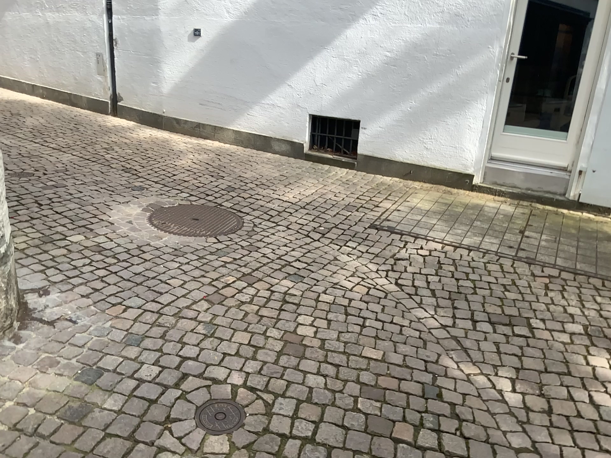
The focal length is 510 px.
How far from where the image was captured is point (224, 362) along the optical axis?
2.29m

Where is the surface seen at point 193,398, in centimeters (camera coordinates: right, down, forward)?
(-43, 68, 205)

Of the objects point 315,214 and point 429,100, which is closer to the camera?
point 315,214

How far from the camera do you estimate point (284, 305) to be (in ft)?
9.22

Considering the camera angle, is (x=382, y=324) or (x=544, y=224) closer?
(x=382, y=324)

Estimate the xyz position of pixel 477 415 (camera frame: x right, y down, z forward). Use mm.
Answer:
(736, 773, 2113)

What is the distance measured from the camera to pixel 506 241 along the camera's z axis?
3.83 m

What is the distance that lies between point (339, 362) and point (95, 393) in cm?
105

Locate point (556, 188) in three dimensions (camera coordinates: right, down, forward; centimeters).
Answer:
(235, -38, 468)

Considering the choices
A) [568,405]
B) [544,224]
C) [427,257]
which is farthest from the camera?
[544,224]

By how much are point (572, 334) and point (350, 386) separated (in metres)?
1.35

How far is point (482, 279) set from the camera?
3.29 m

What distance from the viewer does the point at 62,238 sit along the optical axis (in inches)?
131

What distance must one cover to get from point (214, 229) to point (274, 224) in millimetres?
479

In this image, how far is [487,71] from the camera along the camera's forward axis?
4.53 m

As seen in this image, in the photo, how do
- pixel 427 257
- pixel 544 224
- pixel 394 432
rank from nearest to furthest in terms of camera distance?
1. pixel 394 432
2. pixel 427 257
3. pixel 544 224

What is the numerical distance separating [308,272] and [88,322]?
135cm

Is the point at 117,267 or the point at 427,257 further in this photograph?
the point at 427,257

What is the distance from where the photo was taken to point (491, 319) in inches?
112

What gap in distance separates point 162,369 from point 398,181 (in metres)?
3.37

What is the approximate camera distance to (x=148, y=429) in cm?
187

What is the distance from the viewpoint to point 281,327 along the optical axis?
2.60 m

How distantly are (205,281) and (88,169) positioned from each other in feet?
8.27
